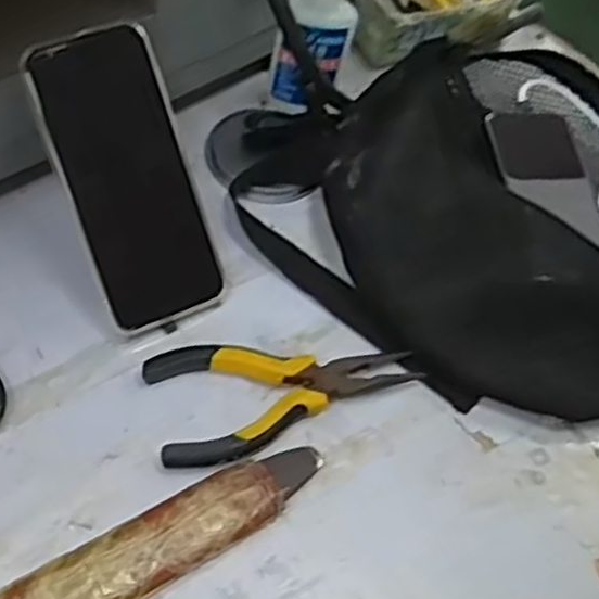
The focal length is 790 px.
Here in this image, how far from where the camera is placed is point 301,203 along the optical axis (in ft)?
1.793

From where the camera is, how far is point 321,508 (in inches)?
16.84

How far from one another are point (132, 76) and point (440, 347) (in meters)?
0.235

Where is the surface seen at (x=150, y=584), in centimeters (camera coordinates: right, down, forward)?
(-7.2, 14.0, 36.8)

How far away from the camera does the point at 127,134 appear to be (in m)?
0.463

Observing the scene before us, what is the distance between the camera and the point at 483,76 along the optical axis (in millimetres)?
610

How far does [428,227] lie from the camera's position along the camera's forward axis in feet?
1.619

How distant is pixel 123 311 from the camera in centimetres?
45.6

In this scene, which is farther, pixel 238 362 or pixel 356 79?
pixel 356 79

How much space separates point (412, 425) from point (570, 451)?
0.088 meters

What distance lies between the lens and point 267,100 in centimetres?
59.7

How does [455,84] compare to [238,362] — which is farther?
[455,84]

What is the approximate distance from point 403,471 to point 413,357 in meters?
0.072

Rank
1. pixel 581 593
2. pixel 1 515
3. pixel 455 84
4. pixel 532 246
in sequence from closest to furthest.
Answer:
pixel 1 515 < pixel 581 593 < pixel 532 246 < pixel 455 84

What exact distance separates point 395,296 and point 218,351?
0.362ft

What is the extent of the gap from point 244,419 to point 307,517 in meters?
0.067

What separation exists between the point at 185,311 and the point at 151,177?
80 millimetres

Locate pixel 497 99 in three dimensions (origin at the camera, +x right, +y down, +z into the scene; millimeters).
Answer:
(126, -129, 604)

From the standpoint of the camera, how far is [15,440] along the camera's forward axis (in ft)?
1.341

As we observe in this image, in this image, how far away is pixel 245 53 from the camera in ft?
1.860

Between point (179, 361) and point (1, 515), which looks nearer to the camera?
point (1, 515)

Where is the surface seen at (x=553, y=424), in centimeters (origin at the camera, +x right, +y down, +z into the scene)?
(14.1, 7.5, 48.4)

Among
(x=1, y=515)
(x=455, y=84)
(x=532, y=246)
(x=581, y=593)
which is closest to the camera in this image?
(x=1, y=515)
